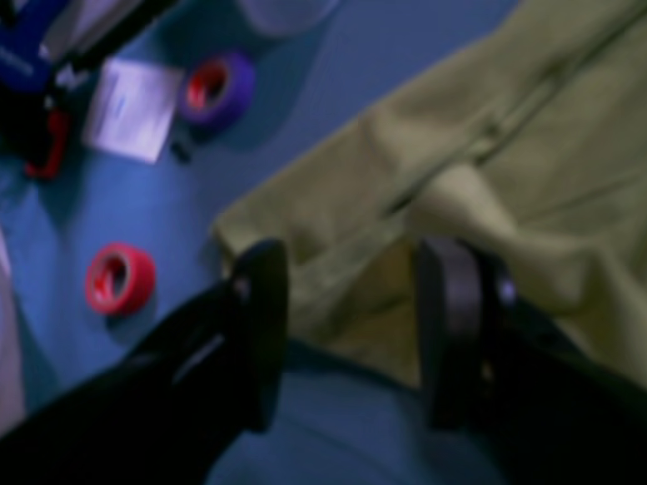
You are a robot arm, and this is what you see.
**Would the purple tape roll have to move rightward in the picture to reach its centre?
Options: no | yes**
yes

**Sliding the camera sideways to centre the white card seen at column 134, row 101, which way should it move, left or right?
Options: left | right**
left

